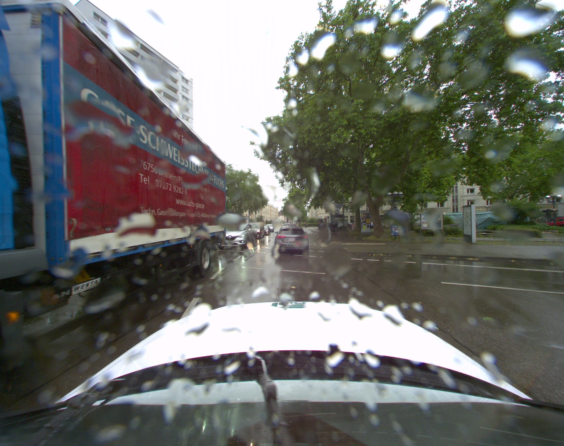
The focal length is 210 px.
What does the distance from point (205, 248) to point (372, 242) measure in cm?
1347

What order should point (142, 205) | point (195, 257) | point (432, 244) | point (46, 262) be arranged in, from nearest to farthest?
point (46, 262) → point (142, 205) → point (195, 257) → point (432, 244)

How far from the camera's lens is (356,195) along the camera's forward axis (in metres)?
27.5

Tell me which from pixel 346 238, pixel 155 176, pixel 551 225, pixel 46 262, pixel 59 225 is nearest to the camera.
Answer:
pixel 46 262

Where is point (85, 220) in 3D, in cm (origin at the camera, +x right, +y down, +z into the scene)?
(-220, -2, 232)

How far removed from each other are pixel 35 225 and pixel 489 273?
32.9 ft

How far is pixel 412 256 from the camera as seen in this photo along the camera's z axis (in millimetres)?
10339

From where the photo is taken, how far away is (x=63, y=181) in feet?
7.49

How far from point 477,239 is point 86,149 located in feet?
68.8

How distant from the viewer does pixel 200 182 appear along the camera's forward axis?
574cm

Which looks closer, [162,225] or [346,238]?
[162,225]

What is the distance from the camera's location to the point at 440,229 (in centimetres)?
1543

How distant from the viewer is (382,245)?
45.4 ft

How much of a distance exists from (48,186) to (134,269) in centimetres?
148

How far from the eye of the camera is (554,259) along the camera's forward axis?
840 centimetres

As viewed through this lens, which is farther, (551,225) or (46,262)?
(551,225)

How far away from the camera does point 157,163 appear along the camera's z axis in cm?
363

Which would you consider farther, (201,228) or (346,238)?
(346,238)

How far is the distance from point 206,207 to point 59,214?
13.0ft

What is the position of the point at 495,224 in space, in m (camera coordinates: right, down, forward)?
(28.20, 0.35, 28.42)

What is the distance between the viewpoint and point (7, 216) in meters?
1.78

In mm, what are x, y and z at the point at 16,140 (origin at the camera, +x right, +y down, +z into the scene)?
(-2371, -708, 1856)

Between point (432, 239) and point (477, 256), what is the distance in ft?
23.3
